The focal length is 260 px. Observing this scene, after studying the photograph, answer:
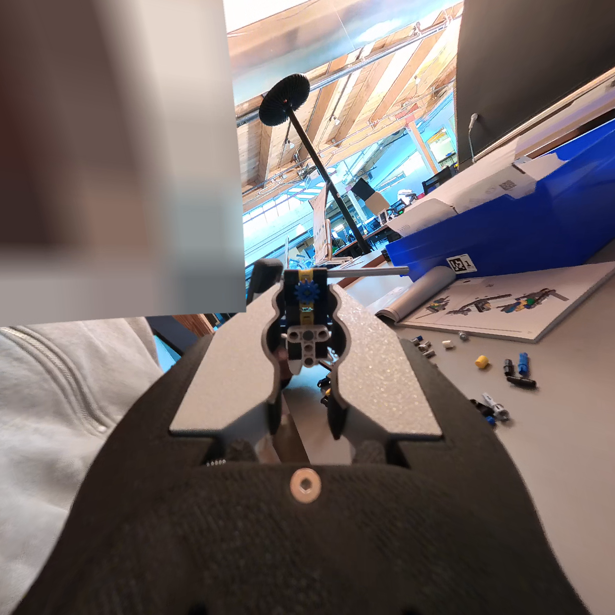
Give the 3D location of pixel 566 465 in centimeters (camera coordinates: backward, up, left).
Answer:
(-12.6, -7.7, -12.6)

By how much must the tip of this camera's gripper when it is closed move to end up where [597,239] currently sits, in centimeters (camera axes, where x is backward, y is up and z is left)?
(-11.6, 5.7, -30.3)

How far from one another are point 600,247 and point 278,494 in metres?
0.399

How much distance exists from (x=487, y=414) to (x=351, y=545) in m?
0.172

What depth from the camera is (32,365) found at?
176 mm

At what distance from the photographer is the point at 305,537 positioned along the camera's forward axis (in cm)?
4.3

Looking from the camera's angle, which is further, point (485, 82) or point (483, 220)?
point (485, 82)

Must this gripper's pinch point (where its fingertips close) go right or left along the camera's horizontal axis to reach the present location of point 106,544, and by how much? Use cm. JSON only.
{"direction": "left", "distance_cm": 3.3}

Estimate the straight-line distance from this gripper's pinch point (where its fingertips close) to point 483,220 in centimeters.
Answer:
28.2

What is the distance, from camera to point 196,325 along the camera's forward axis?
1.983 meters

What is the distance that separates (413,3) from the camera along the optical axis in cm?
266.5

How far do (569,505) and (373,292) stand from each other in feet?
1.905

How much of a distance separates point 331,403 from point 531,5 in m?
0.623

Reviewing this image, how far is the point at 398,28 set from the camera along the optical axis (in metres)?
2.778

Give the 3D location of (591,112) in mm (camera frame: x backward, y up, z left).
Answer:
(-316, 239, -348)

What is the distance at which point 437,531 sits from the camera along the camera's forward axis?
1.74 inches

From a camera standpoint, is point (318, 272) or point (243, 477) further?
point (318, 272)

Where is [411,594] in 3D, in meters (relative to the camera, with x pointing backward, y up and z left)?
(-0.038, -0.042, -0.015)

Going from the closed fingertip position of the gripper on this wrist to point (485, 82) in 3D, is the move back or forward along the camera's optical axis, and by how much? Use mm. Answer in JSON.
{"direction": "forward", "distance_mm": 294}

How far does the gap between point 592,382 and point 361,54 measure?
561.6 centimetres

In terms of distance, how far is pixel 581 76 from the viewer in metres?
0.316

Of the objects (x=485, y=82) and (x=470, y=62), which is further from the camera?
(x=470, y=62)

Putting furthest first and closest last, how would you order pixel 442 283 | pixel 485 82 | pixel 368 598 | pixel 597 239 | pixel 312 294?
pixel 485 82 → pixel 442 283 → pixel 597 239 → pixel 312 294 → pixel 368 598

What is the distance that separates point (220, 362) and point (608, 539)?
160 millimetres

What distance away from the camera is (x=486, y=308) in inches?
11.26

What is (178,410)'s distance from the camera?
68 mm

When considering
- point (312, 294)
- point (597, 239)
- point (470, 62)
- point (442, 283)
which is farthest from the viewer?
point (470, 62)
